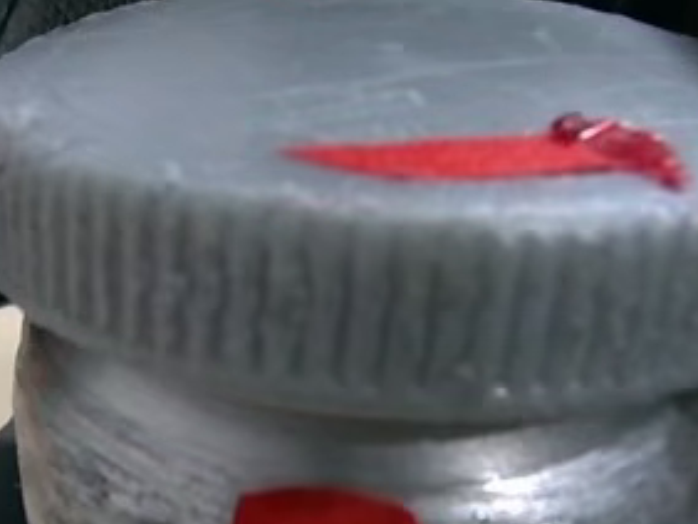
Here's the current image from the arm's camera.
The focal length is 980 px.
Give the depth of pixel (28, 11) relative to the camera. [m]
It's about 0.072 metres away.
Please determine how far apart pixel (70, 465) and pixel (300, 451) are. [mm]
Approximately 15 millimetres.
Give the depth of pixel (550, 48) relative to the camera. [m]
Estimated at 0.071 metres.
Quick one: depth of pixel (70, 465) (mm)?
57 millimetres from the camera.
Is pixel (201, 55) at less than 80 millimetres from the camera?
yep
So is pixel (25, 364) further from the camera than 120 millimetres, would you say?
nope
